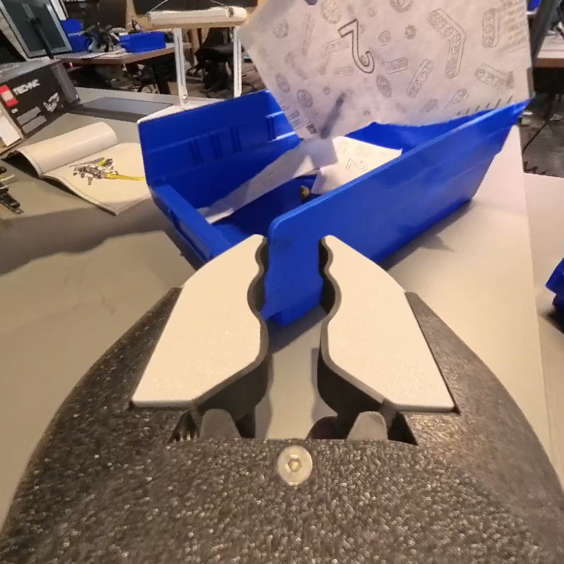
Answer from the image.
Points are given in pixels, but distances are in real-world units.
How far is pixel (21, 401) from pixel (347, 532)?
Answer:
23.8 centimeters.
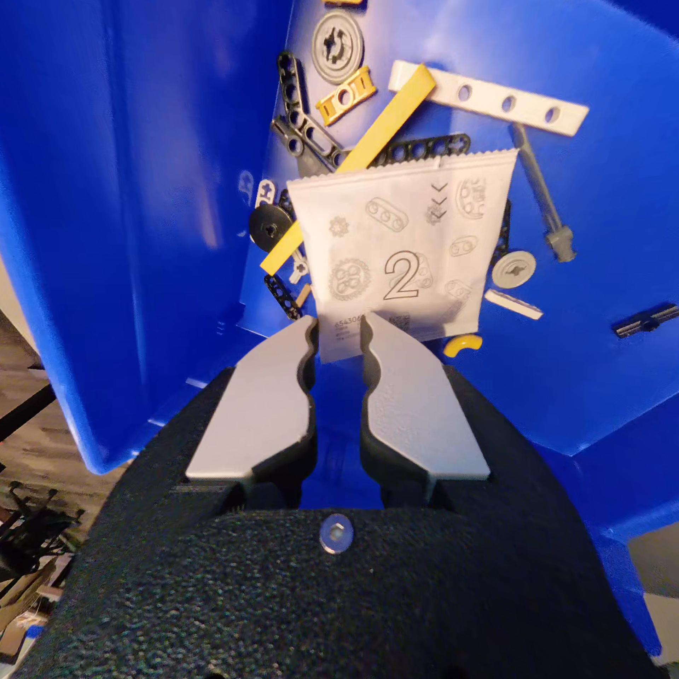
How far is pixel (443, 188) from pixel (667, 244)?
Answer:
10.9 centimeters.
